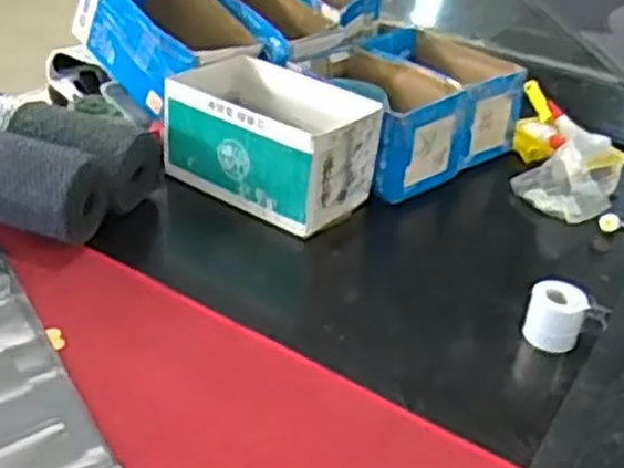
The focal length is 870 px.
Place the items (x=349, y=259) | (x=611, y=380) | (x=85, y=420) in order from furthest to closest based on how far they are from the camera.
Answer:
1. (x=349, y=259)
2. (x=611, y=380)
3. (x=85, y=420)

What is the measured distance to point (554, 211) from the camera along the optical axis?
1.32 metres

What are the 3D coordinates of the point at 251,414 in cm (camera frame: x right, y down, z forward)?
(-6.3, 18.9, 91.4)

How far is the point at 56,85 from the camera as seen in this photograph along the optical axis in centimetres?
146.9

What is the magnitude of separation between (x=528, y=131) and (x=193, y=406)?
31.75 inches

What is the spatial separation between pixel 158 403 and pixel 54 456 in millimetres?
125

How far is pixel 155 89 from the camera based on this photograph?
131.2 cm

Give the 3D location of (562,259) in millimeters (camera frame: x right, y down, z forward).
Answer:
(356, 36, 1266)

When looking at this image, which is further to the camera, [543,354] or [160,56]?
[160,56]

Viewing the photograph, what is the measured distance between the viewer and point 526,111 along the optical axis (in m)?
1.51

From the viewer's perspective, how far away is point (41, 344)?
3.153ft

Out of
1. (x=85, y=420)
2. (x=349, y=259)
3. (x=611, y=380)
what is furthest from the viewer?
(x=349, y=259)

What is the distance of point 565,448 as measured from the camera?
3.063ft

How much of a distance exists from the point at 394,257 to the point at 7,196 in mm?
539

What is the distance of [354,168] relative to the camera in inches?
48.37

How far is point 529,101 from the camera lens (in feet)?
4.90

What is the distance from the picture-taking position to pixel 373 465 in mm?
871

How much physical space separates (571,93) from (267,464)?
3.573ft

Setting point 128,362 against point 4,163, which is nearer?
point 128,362

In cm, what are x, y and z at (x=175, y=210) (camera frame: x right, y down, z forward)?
(-20.8, -3.5, 132.1)

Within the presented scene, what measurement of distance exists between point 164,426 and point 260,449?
103 millimetres

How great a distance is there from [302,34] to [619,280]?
2.028ft

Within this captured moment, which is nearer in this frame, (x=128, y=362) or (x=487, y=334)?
(x=128, y=362)
